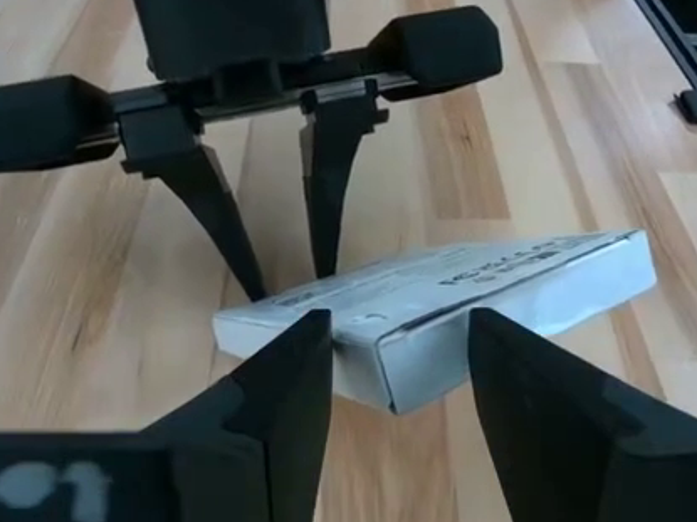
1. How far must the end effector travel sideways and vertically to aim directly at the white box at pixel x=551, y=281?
3.3 cm to the right; 0.5 cm up
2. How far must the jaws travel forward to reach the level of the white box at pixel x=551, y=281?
1.4 cm
